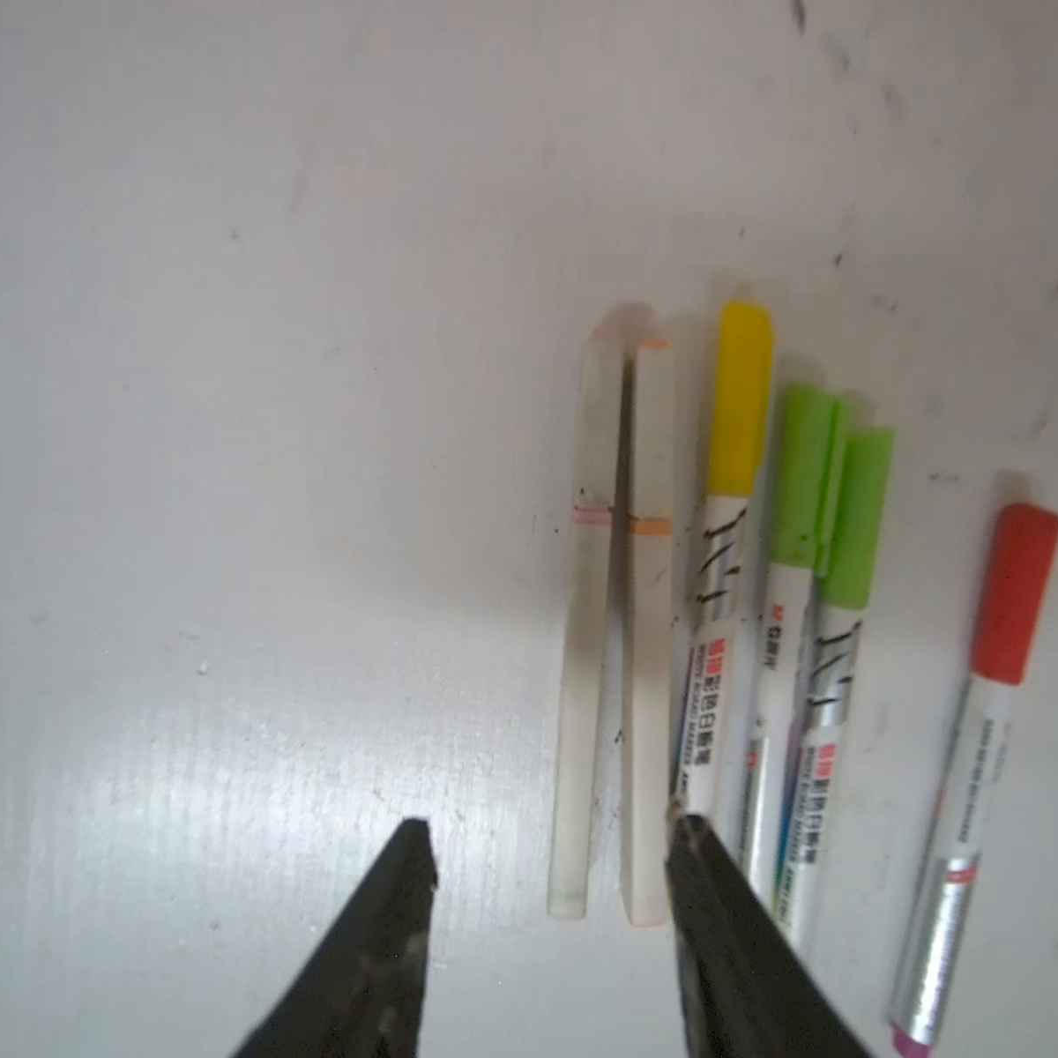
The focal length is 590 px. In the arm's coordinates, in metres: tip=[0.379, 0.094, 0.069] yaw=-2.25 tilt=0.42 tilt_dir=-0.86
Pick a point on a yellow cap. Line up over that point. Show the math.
Yellow cap: pixel (746, 324)
Where the gripper would land: (527, 711)
Gap right in the image: about 0.050 m
Gap up in the image: about 0.089 m
Image right, in the arm's axes = (cos(yaw), sin(yaw)) = (cos(-2.25), sin(-2.25)) = (-0.628, -0.778)
Image up, in the arm's axes = (-sin(yaw), cos(yaw)) = (0.778, -0.628)
Move = gap right * image right + gap up * image up = 0.050 * (-0.628, -0.778) + 0.089 * (0.778, -0.628) = (0.038, -0.095) m
New position = tip + move = (0.379, 0.094) + (0.038, -0.095) = (0.417, -0.001) m
Length of the move = sqrt(0.038^2 + (-0.095)^2) = 0.102 m
Lined up already (within 0.02 m)? 0.102 >= 0.02, so no
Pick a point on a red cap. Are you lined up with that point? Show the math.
Red cap: pixel (1028, 526)
Where the gripper would land: (527, 711)
Gap right in the image: about 0.122 m
Gap up in the image: about 0.045 m
Image right, in the arm's axes = (cos(yaw), sin(yaw)) = (cos(-2.25), sin(-2.25)) = (-0.628, -0.778)
Image up, in the arm's axes = (-sin(yaw), cos(yaw)) = (0.778, -0.628)
Move = gap right * image right + gap up * image up = 0.122 * (-0.628, -0.778) + 0.045 * (0.778, -0.628) = (-0.042, -0.123) m
New position = tip + move = (0.379, 0.094) + (-0.042, -0.123) = (0.337, -0.029) m
Length of the move = sqrt((-0.042)^2 + (-0.123)^2) = 0.130 m
Lined up (within 0.02 m)? 0.130 >= 0.02, so no
